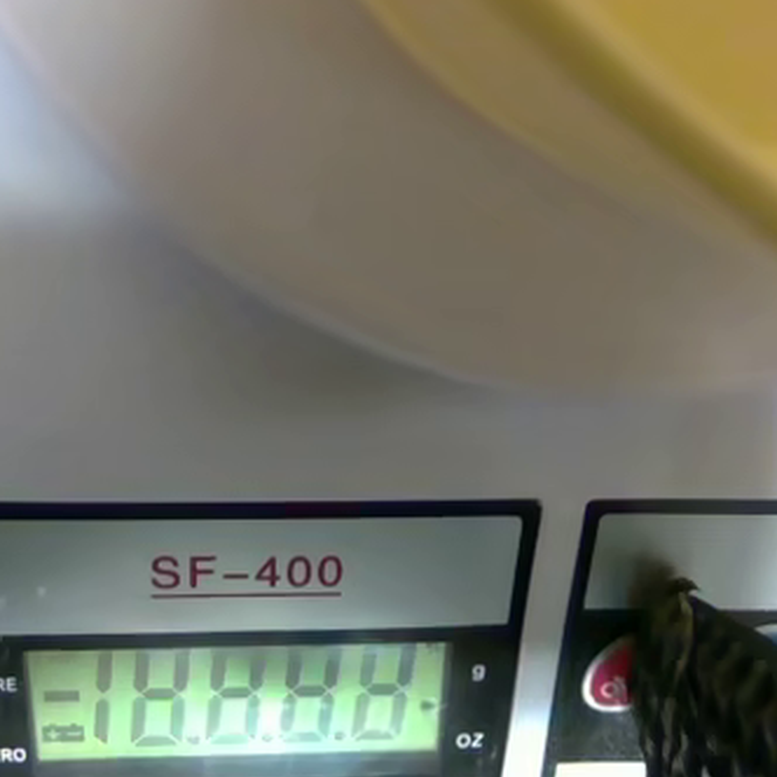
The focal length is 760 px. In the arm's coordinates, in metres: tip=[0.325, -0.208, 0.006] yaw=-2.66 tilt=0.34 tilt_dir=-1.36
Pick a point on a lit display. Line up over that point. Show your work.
Lit display: pixel (265, 698)
Going straight down, the gripper lands at: (284, 640)
Offset right in the image: about -0.002 m
Offset up in the image: about -0.007 m
Image right, in the arm's axes = (cos(yaw), sin(yaw)) = (cos(-2.66), sin(-2.66)) = (-0.886, -0.463)
Image up, in the arm's axes = (-sin(yaw), cos(yaw)) = (0.463, -0.886)
Move = offset right * image right + offset up * image up = -0.002 * (-0.886, -0.463) + (-0.007) * (0.463, -0.886) = (-0.001, 0.007) m
New position = tip + move = (0.325, -0.208) + (-0.001, 0.007) = (0.324, -0.201) m
Distance to move = sqrt((-0.001)^2 + 0.007^2) = 0.007 m
Lined up before moving (within 0.02 m)? 0.007 < 0.02, so yes
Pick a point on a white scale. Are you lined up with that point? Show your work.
White scale: pixel (237, 417)
Going straight down, the gripper lands at: (284, 640)
Offset right in the image: about -0.006 m
Offset up in the image: about 0.029 m
Image right, in the arm's axes = (cos(yaw), sin(yaw)) = (cos(-2.66), sin(-2.66)) = (-0.886, -0.463)
Image up, in the arm's axes = (-sin(yaw), cos(yaw)) = (0.463, -0.886)
Move = offset right * image right + offset up * image up = -0.006 * (-0.886, -0.463) + 0.029 * (0.463, -0.886) = (0.019, -0.023) m
New position = tip + move = (0.325, -0.208) + (0.019, -0.023) = (0.344, -0.231) m
Distance to move = sqrt(0.019^2 + (-0.023)^2) = 0.030 m
Lined up (within 0.02 m)? 0.030 >= 0.02, so no
